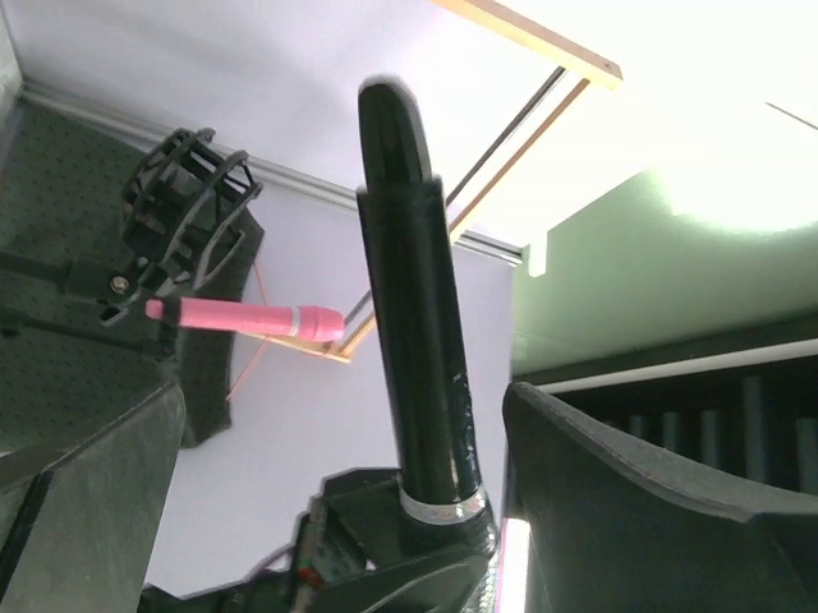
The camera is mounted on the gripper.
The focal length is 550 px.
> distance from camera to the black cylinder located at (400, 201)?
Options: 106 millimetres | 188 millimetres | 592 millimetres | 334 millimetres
188 millimetres
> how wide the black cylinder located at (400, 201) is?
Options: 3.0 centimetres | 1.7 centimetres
3.0 centimetres
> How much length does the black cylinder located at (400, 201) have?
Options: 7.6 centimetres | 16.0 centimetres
16.0 centimetres
